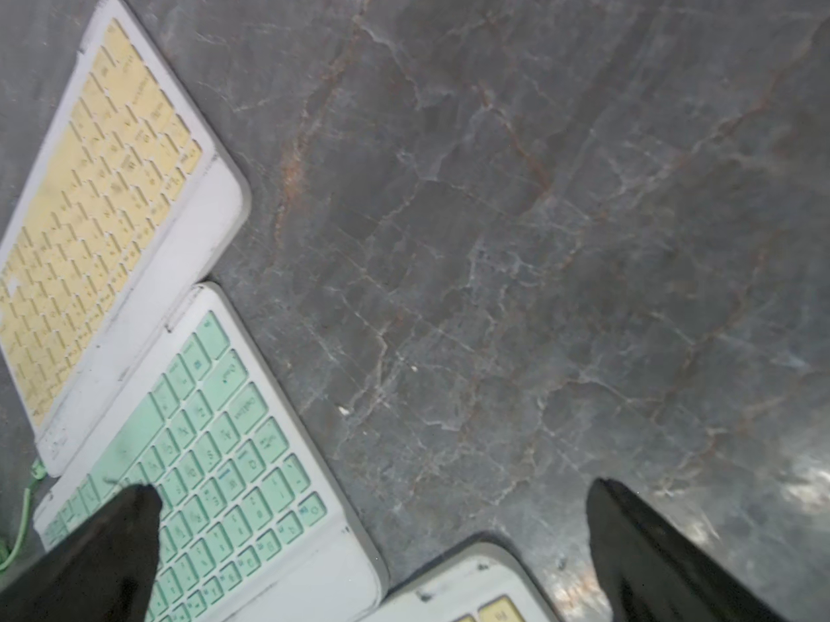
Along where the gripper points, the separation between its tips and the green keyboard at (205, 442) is 91 mm.
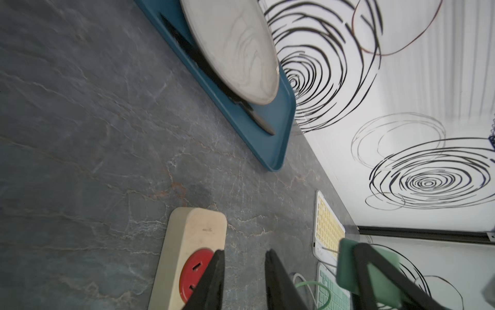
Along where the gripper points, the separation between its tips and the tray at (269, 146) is 213 mm.
